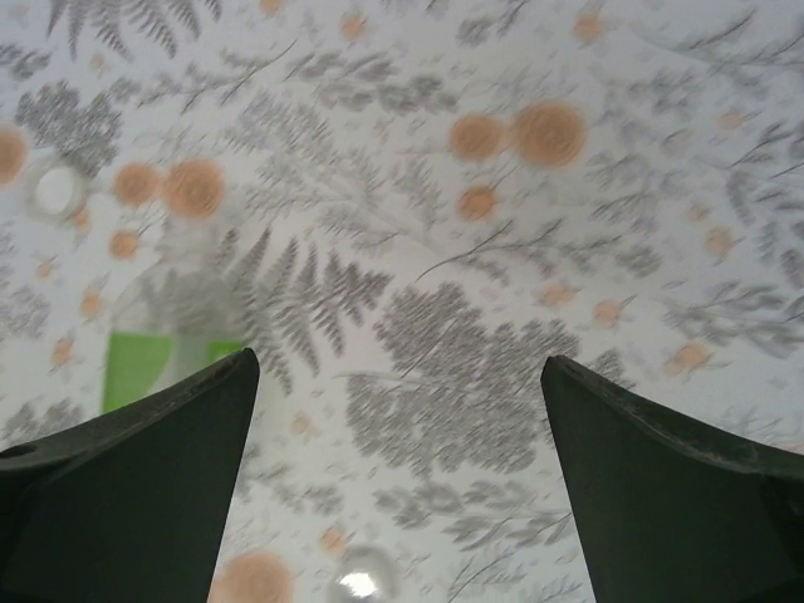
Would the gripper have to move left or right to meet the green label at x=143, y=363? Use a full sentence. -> To grasp the green label at x=143, y=363, the jaws have to slide left.
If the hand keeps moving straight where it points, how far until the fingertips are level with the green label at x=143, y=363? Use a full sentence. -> The approach-axis offset between the TCP and the green label at x=143, y=363 is 1.9 inches.
